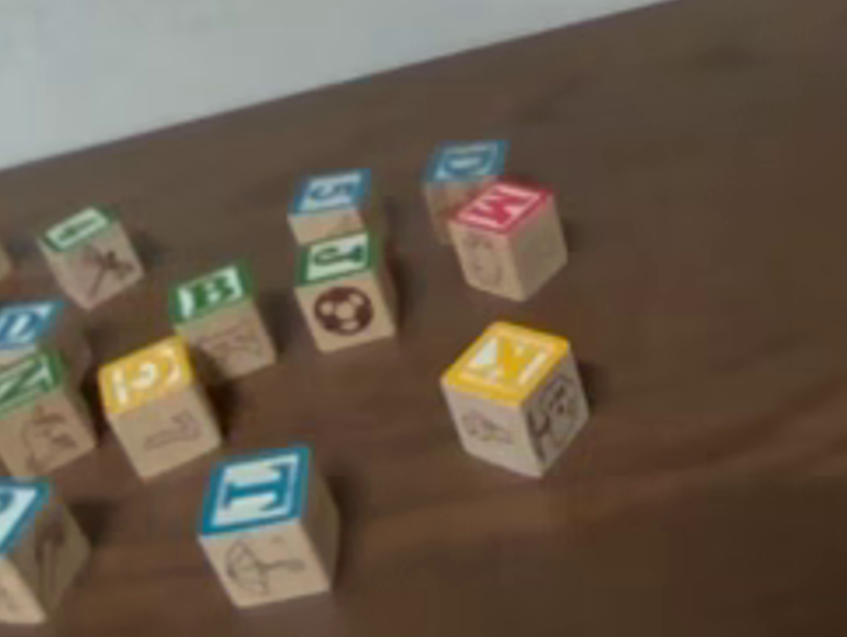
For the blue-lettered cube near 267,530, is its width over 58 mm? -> no
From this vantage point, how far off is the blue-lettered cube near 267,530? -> 12.1 in
